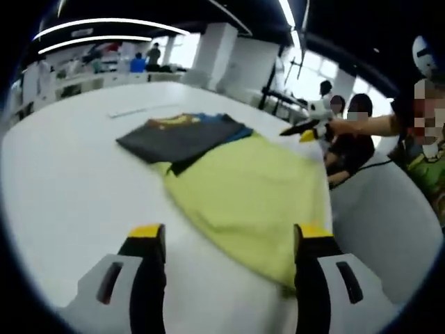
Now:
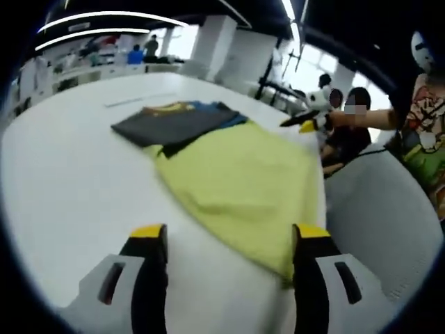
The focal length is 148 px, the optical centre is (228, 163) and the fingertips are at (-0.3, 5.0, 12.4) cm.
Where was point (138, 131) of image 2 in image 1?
[144, 146]
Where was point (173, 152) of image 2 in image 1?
[182, 169]
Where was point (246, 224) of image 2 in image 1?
[254, 241]
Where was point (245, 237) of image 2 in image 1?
[253, 253]
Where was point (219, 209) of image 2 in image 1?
[229, 227]
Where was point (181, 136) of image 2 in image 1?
[188, 151]
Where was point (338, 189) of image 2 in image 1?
[344, 200]
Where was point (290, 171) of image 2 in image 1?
[296, 185]
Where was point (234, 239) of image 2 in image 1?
[243, 256]
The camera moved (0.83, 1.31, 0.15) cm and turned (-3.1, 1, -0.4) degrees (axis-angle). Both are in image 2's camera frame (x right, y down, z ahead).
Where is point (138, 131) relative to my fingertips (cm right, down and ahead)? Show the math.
Same point in image 1: (144, 146)
Lens distortion: too large to triangulate
Estimated depth ≈ 22.6 cm
Right of the camera ≈ -16.1 cm
Down from the camera ≈ -5.6 cm
From the fingertips = (right, down, depth) − fingertips = (-16.1, -5.6, 22.6) − (-0.3, 5.0, 12.4) = (-15.8, -10.6, 10.2) cm
Between the fingers? no
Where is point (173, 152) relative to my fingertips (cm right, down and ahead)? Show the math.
Same point in image 1: (182, 169)
Lens distortion: small
With the camera's turn undone = (182, 169) rotated by (3.1, -1, 0.4) degrees = (179, 161)
Parallax in y = 161 − 152 = 9 px, too small to triangulate
Estimated depth ≈ 21.6 cm
Right of the camera ≈ -8.5 cm
Down from the camera ≈ -1.7 cm
From the fingertips = (right, down, depth) − fingertips = (-8.5, -1.7, 21.6) − (-0.3, 5.0, 12.4) = (-8.2, -6.7, 9.2) cm
Between the fingers? no
